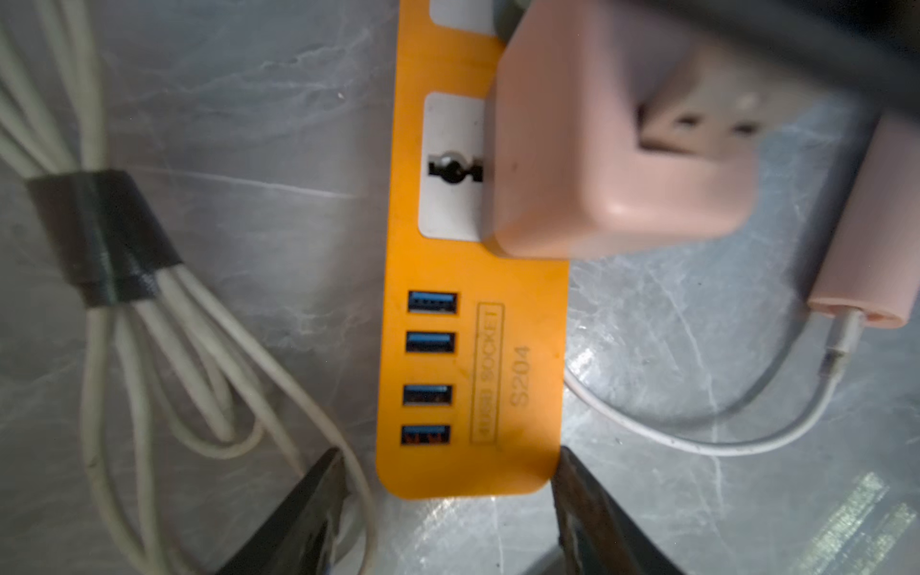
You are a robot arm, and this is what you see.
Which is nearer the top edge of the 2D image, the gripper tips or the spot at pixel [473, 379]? the spot at pixel [473, 379]
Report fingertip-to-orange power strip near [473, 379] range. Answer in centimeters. 3 cm
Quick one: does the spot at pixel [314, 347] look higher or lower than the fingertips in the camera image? higher
